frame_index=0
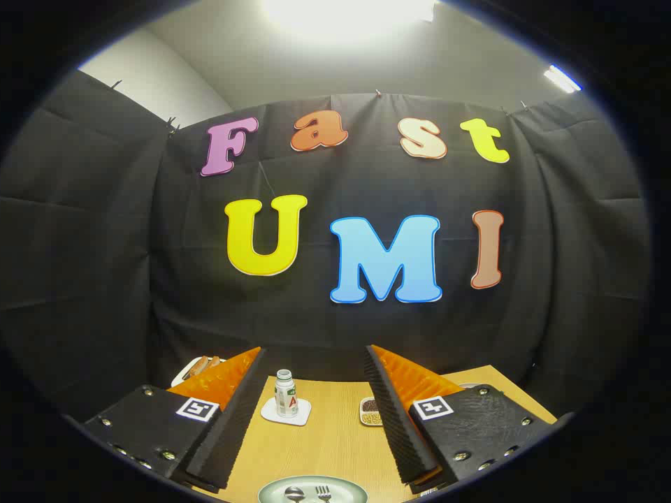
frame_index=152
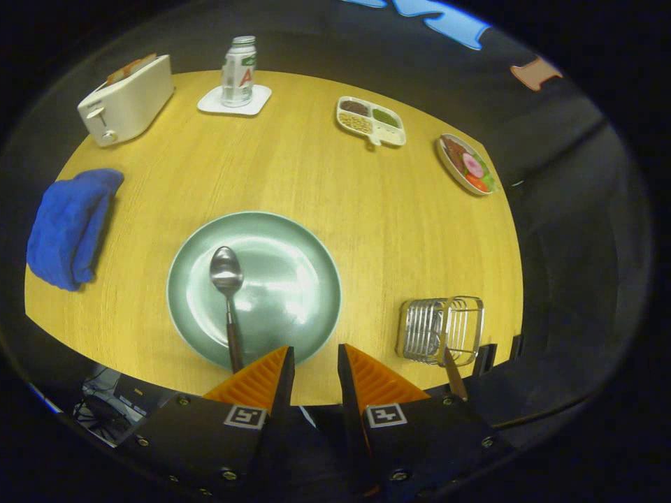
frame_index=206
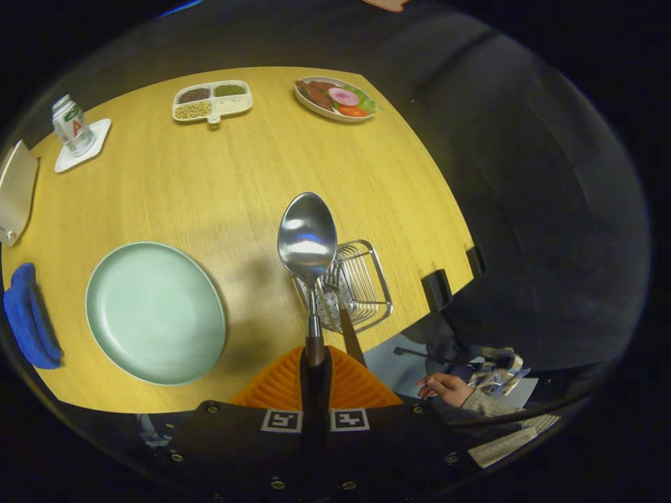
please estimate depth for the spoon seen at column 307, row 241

14.7 cm.

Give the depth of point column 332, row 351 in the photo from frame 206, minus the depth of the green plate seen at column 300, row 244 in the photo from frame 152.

-15.0 cm.

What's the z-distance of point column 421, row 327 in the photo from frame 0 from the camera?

64.5 cm.

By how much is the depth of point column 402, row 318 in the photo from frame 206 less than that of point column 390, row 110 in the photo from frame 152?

9.5 cm.

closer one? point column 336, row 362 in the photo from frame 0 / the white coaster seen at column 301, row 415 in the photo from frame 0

The white coaster seen at column 301, row 415 in the photo from frame 0.

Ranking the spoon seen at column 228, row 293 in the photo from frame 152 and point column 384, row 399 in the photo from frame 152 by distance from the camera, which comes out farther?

The spoon seen at column 228, row 293 in the photo from frame 152.

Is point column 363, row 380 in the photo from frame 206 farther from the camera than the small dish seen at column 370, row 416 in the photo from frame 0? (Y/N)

N.

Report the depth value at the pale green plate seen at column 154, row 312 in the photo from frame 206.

20.6 cm.

